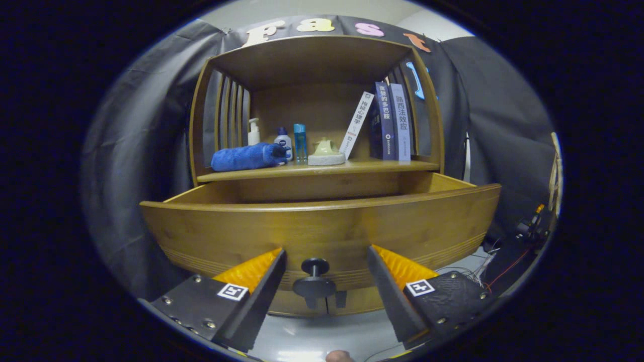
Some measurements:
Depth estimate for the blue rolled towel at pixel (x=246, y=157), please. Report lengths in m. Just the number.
0.325
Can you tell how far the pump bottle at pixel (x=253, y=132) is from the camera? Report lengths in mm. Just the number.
496
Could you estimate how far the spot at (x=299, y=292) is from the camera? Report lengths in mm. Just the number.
109
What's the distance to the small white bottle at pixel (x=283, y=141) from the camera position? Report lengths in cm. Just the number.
53.1
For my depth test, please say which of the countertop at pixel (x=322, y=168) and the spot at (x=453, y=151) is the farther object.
spot at (x=453, y=151)
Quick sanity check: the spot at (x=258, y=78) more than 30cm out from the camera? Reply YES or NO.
YES
